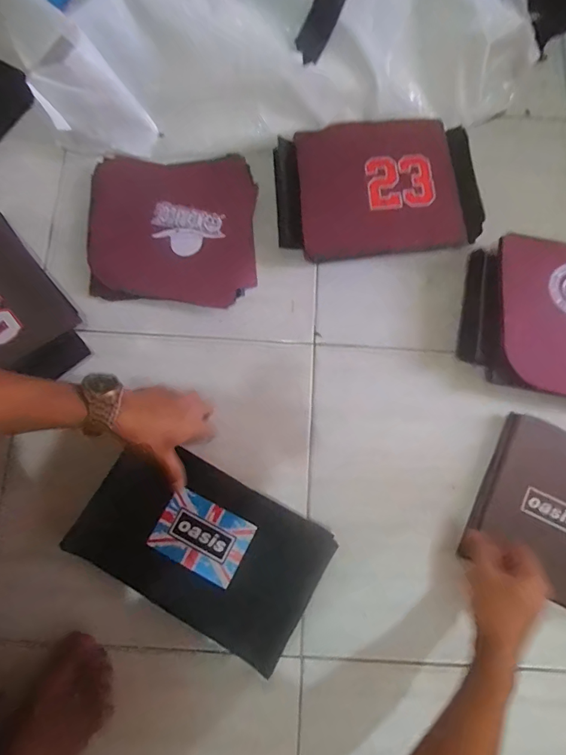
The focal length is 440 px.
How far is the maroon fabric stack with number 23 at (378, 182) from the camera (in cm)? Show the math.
Edges: (276, 201), (476, 178)
True size ≈ 29.6 cm
Apparent size = sqrt((476 - 276)^2 + (201 - 178)^2) = 201 px
Distance from the camera = focal length * true size / apparent size = 440 * 29.6 / 201 = 64.8 cm
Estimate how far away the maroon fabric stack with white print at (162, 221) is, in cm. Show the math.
Edges: (87, 231), (253, 231)
True size ≈ 24.4 cm
Apparent size = 253 - 87 = 166 px
Distance from the camera = focal length * true size / apparent size = 440 * 24.4 / 166 = 64.7 cm
